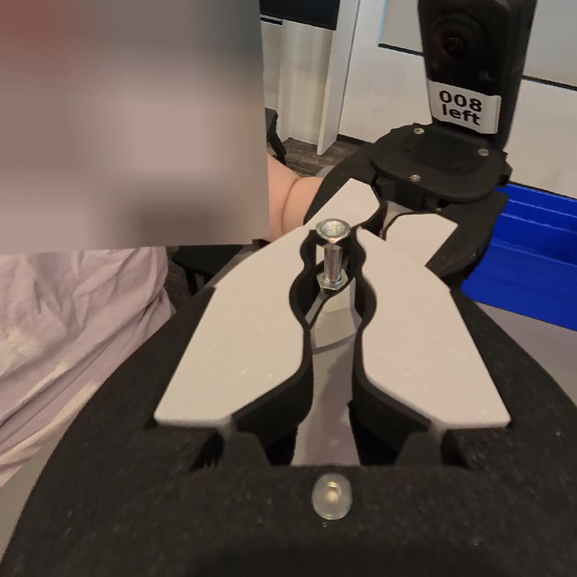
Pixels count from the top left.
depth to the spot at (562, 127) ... 2.09m
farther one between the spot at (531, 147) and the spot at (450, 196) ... the spot at (531, 147)
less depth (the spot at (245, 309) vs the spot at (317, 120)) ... the spot at (245, 309)
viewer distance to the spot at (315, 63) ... 2.38m
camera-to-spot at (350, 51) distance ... 2.37m
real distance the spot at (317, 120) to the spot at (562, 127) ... 1.81m
